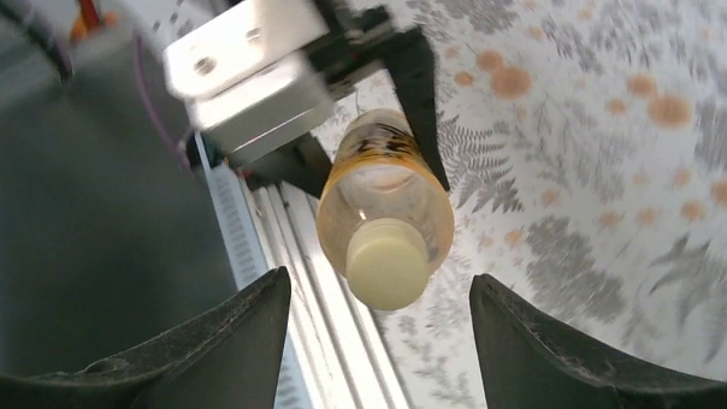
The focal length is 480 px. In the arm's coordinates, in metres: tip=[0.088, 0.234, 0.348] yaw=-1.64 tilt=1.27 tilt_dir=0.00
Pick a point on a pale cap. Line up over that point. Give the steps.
Pale cap: pixel (386, 262)
Where the gripper would land: (392, 296)
Offset right in the image ≈ 0.000 m
Offset up in the image ≈ 0.010 m
Image right, in the arm's axes = (cos(yaw), sin(yaw)) = (cos(-1.64), sin(-1.64)) = (-0.069, -0.998)
Image up, in the arm's axes = (-sin(yaw), cos(yaw)) = (0.998, -0.069)
Move = offset right · image right + offset up · image up = 0.000 · (-0.069, -0.998) + 0.010 · (0.998, -0.069) = (0.010, -0.001) m
Goal = tip + move = (0.088, 0.234) + (0.010, -0.001) = (0.098, 0.233) m
Distance to move = √(0.010² + (-0.001)²) = 0.010 m
Lined up before the move (within 0.02 m)? 0.010 < 0.02, so yes
